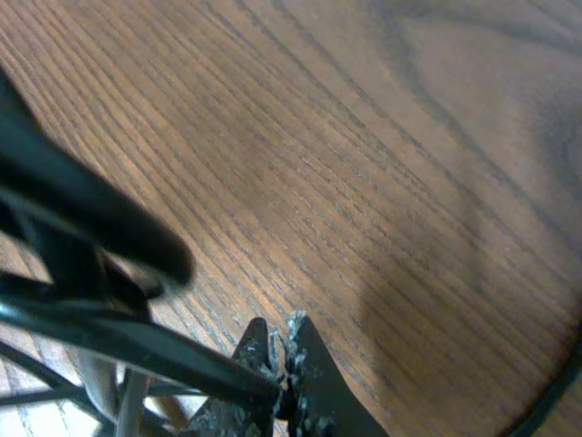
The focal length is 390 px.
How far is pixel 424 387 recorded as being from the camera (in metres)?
0.139

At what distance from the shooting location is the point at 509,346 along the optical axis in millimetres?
141

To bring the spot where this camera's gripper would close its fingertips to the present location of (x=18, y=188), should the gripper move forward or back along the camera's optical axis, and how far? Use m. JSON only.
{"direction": "back", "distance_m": 0.052}

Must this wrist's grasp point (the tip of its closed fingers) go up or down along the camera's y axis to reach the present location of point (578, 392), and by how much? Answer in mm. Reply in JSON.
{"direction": "down", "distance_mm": 23}

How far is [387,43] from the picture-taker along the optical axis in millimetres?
182

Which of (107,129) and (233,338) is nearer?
(233,338)

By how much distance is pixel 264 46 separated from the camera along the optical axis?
0.618 ft

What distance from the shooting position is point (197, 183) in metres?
0.171

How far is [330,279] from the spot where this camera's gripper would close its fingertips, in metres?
0.063

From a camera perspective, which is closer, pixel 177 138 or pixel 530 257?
pixel 530 257

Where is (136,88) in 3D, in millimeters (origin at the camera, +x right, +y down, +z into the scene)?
(-76, -64, 189)

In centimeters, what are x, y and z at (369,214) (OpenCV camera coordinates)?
(3.1, -0.2, 16.0)

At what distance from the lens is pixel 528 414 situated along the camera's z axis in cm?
13.5

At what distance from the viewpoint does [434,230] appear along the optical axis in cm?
15.5

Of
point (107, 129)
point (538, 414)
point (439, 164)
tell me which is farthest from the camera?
point (107, 129)

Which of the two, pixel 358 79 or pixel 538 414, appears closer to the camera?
pixel 538 414

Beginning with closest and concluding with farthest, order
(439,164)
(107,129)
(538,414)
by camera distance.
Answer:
(538,414)
(439,164)
(107,129)

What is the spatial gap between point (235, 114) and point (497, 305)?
0.131 meters

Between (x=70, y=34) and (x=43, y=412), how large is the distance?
0.185m

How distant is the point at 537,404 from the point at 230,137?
15.3cm

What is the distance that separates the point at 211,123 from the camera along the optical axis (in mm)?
179

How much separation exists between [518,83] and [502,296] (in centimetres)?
9.1

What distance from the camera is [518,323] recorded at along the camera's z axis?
143mm

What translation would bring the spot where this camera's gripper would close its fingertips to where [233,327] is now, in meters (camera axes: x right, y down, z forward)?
(-0.017, 0.007, 0.056)

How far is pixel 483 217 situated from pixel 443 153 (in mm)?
30

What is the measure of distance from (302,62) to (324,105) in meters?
0.025

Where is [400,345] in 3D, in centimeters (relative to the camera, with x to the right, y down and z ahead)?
(3.9, 4.6, 14.4)
